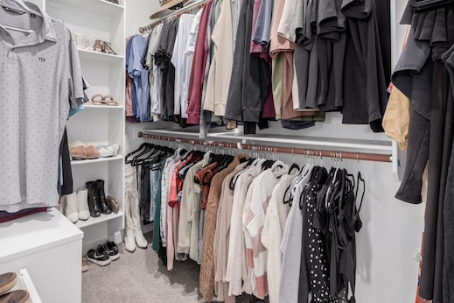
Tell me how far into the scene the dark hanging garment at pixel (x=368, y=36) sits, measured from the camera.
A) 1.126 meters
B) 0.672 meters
A) 1.126 meters
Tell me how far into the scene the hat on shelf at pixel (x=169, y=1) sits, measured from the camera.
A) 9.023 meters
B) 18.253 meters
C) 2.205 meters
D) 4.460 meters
C) 2.205 meters
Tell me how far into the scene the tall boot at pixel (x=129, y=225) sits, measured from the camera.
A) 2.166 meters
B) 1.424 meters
A) 2.166 meters
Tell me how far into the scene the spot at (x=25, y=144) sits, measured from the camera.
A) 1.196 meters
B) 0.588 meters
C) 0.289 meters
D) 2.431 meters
A) 1.196 meters
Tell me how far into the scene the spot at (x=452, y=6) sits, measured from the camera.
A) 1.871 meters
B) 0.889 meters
B) 0.889 meters
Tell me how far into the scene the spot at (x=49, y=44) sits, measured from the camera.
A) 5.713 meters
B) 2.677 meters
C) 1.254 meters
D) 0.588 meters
C) 1.254 meters
